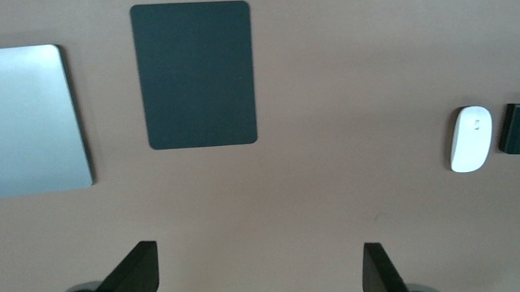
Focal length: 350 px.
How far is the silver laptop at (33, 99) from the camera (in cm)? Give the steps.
Real span ~ 21.5 cm
Endpoints: (29, 47), (42, 192)
Span in the image = sqrt((42 - 29)**2 + (192 - 47)**2) = 146 px
Depth = focal length * real span / span in the image = 350 * 21.5 / 146 = 51.5 cm
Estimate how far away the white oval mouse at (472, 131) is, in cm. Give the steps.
Real span ~ 10.9 cm
Endpoints: (467, 171), (476, 106)
Span in the image = sqrt((476 - 467)**2 + (171 - 106)**2) = 66 px
Depth = focal length * real span / span in the image = 350 * 10.9 / 66 = 57.8 cm
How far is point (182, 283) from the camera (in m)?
0.601
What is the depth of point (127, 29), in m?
0.480
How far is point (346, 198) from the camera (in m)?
0.586
